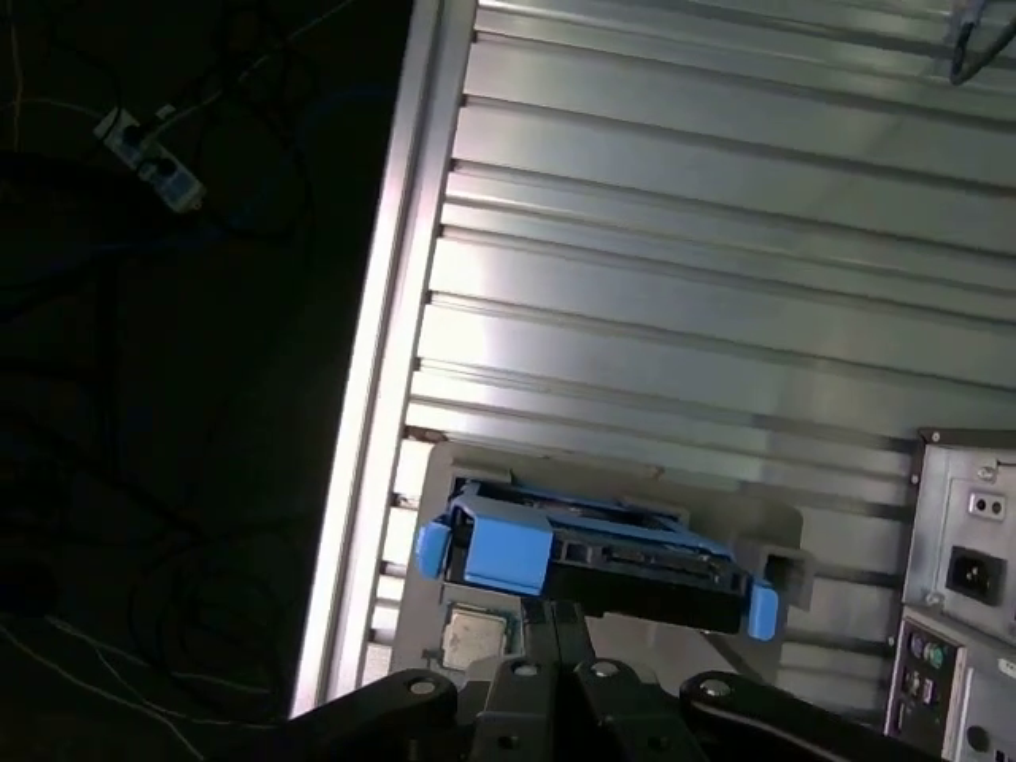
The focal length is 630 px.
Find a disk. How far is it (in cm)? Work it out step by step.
Position in the image: (635, 559)
Endpoints: (421, 526), (775, 589)
Size in the image = √((775 - 421)² + (589 - 526)²) = 360 px
Real size ≈ 11.7 cm
Depth = focal length × real size / size in the image = 630 × 11.7 / 360 = 20.5 cm
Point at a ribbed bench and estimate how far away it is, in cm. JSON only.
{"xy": [715, 240], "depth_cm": 37.1}
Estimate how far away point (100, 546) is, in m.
1.19
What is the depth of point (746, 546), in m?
0.33
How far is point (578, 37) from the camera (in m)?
0.37
